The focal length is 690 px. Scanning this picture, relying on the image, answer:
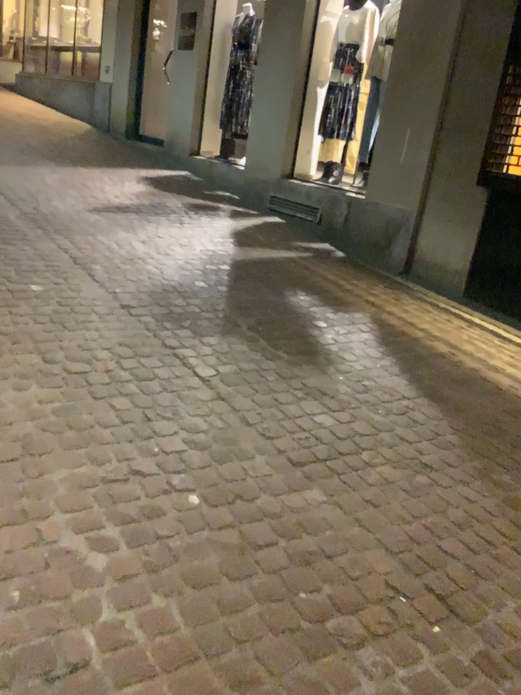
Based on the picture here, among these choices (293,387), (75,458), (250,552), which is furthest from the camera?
(293,387)

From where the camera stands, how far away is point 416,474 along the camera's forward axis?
2.69m

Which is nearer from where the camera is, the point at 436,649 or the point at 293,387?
the point at 436,649

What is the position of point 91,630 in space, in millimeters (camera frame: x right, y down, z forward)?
(-408, 685, 1673)

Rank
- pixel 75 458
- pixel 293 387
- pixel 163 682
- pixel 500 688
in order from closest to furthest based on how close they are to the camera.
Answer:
1. pixel 163 682
2. pixel 500 688
3. pixel 75 458
4. pixel 293 387

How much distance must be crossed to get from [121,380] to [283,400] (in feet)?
2.34

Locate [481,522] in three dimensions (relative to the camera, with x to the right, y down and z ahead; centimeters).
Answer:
(78, 62, 246)

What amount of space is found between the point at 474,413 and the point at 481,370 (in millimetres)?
610

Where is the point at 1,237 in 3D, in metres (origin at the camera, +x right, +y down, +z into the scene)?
(-1.68, -0.71, 4.46)

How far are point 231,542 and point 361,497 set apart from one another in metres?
0.59

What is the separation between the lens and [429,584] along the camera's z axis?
2095mm

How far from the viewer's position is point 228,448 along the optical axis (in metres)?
2.60

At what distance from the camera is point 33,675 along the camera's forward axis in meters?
1.52

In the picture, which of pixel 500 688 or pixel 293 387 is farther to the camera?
pixel 293 387

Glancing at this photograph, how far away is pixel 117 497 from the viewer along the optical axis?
2186mm

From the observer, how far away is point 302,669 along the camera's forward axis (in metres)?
1.70

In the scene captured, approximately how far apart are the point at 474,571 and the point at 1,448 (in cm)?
159

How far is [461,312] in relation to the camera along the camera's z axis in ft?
16.3

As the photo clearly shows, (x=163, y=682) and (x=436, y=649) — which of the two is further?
(x=436, y=649)

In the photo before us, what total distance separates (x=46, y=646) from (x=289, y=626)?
0.61 m

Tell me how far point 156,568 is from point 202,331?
6.10 ft

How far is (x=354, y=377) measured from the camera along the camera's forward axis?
3.48 metres

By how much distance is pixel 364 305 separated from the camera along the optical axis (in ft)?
15.1
